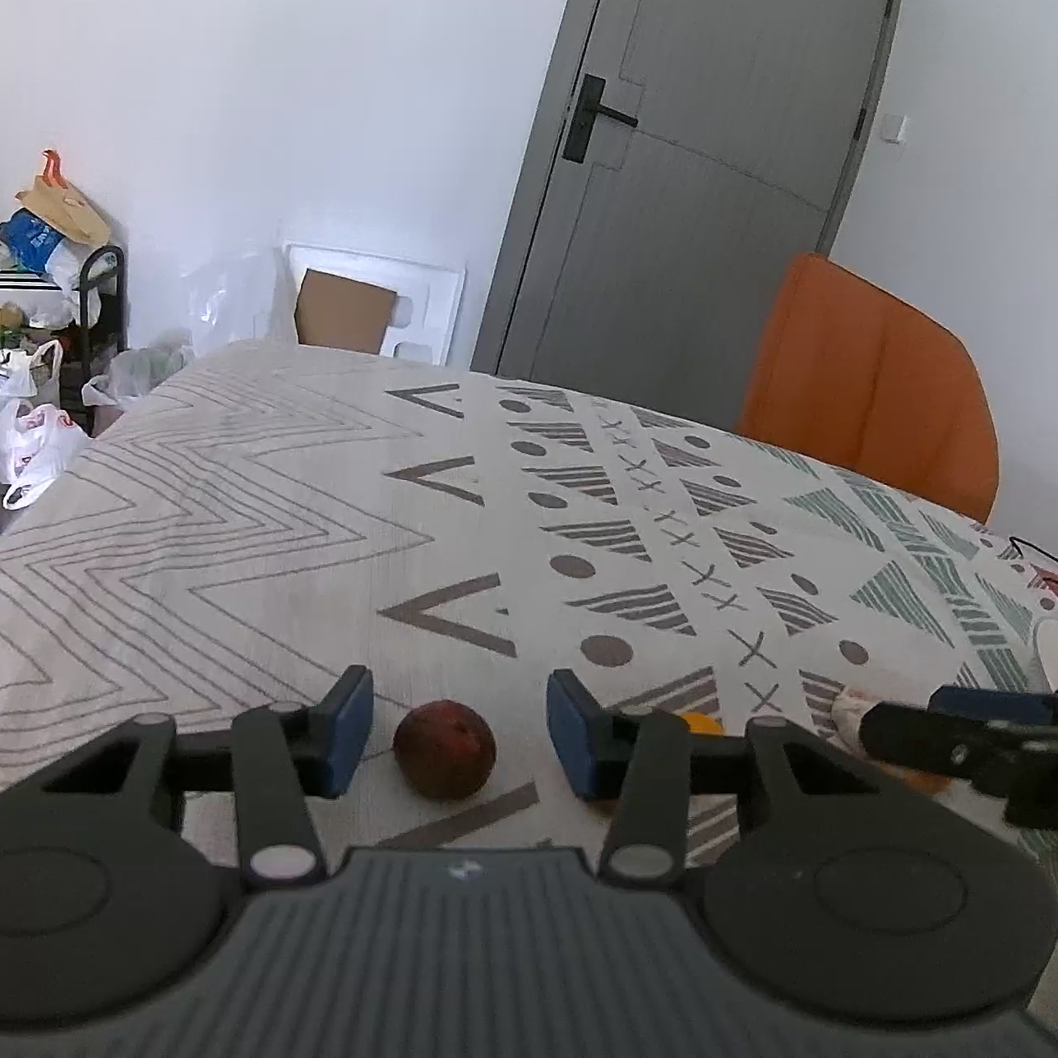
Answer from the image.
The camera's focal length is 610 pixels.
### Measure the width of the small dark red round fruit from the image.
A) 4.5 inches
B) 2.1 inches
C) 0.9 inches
C

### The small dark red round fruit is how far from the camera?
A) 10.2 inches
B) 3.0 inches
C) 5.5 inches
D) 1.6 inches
C

